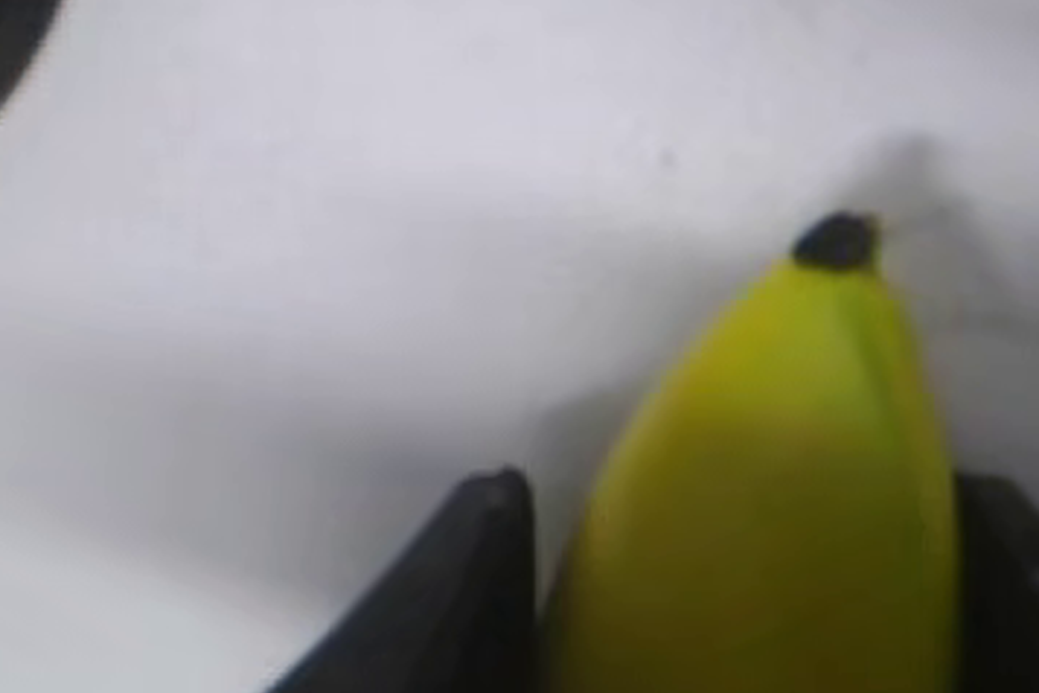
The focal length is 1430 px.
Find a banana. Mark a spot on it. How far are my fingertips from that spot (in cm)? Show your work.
Where the fingertips would meet: pixel (735, 621), depth ≈ 12.0 cm
Banana: pixel (749, 644), depth ≈ 9.8 cm
Forward = object depth − fingertip depth = 9.8 − 12.0 = -2.2 cm
Right of the fingertips ≈ 0.0 cm
Down from the fingertips ≈ -0.5 cm
Total distance = √(forward² + right² + down²) = √((-2.2)² + 0.0² + (-0.5)²) = 2.3 cm
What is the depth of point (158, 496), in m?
0.142
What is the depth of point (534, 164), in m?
0.129
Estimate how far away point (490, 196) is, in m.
0.130
